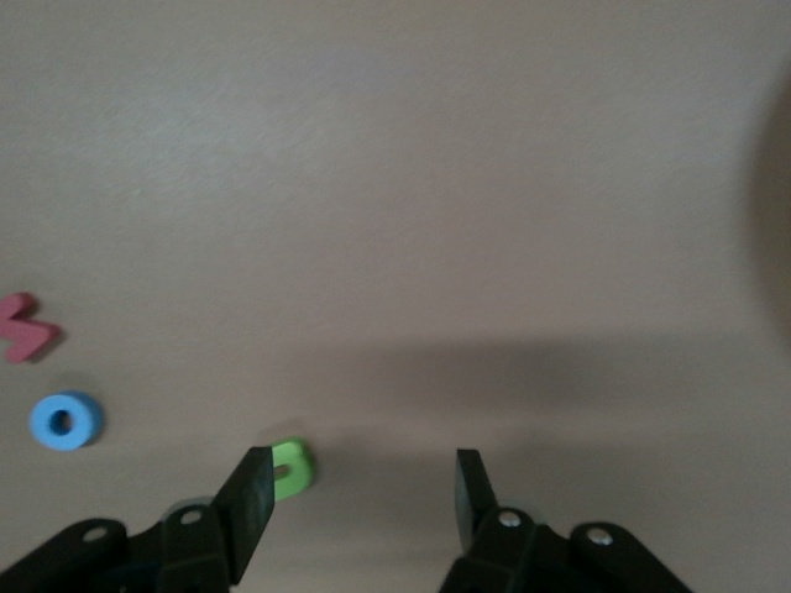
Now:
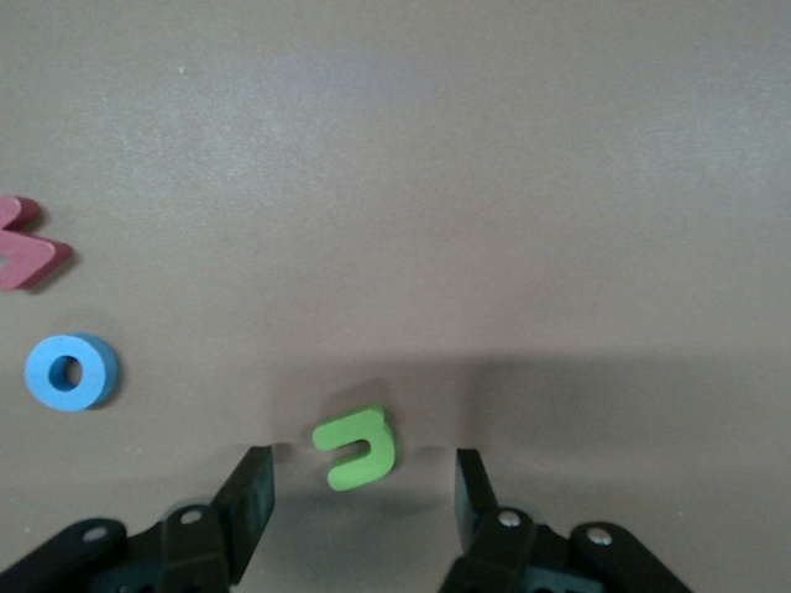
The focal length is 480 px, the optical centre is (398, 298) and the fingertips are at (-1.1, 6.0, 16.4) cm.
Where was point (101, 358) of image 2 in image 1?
[88, 410]
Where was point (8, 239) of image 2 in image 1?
[13, 326]
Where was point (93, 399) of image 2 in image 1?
[83, 440]
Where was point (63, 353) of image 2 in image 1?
[57, 408]
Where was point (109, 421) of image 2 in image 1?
[98, 454]
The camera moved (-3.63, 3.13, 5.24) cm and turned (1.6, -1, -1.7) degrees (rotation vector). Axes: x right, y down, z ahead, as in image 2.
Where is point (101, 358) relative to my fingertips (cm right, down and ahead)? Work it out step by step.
In image 1: (88, 410)
Lens distortion: small
Without the rotation = (88, 410) rotated by (-1.6, 1, 1.7) degrees = (94, 414)
Shift in y = 414 - 358 = 56 px
Pixels from centre = 414 - 298 = 116 px
Depth = (focal length * move down - pixels from centre * move ahead) / shift = (480 * 3.13 - 116 * 5.24) / 56 = (1502.4 - 607.84) / 56 = 894.56 / 56 = 16.0 cm
Right of the camera = (x - centre x) * depth / focal length = (101 - 398) * 16.0 / 480 = -9.9 cm
Down from the camera = (y - centre y) * depth / focal length = (358 - 298) * 16.0 / 480 = 2.0 cm
From the fingertips = (right, down, depth) - fingertips = (-9.9, 2.0, 16.0) - (-1.1, 6.0, 16.4) = (-8.8, -4.0, -0.4) cm
Between the fingers? no
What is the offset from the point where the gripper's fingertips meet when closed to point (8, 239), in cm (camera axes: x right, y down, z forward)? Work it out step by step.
In image 1: (13, 326)
Lens distortion: small
Without the rotation = (13, 326) rotated by (-1.6, 1, 1.7) degrees = (25, 328)
Shift in y = 328 - 239 = 89 px
Pixels from centre = 328 - 298 = 30 px
Depth = (focal length * move down - pixels from centre * move ahead) / shift = (480 * 3.13 - 30 * 5.24) / 89 = (1502.4 - 157.2) / 89 = 1345.2 / 89 = 15.1 cm
Right of the camera: about -12.5 cm
Down from the camera: about -1.9 cm
From the fingertips = (right, down, depth) - fingertips = (-12.5, -1.9, 15.1) - (-1.1, 6.0, 16.4) = (-11.4, -7.9, -1.3) cm
Between the fingers? no
